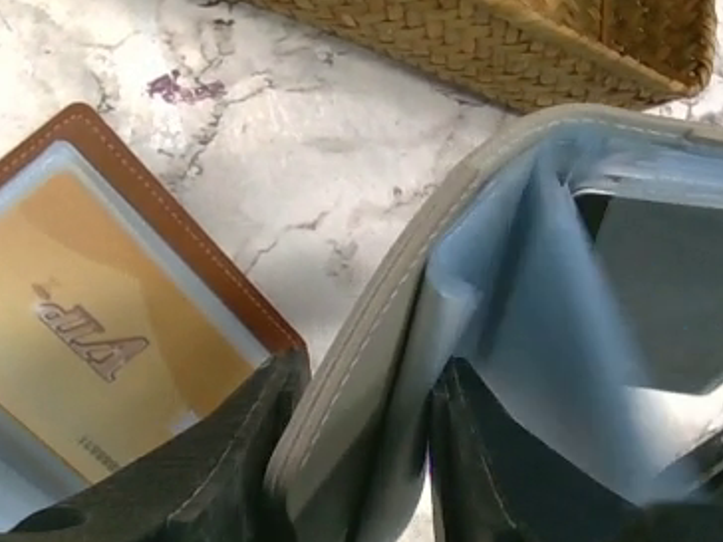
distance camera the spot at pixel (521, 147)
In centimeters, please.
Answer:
12.5 cm
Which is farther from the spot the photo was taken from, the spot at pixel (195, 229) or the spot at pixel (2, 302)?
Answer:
the spot at pixel (195, 229)
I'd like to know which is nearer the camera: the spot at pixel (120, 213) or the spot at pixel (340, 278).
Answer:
the spot at pixel (120, 213)
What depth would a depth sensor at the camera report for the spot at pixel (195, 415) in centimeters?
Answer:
23.1 cm
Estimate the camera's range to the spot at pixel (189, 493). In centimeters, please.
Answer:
8.3 cm
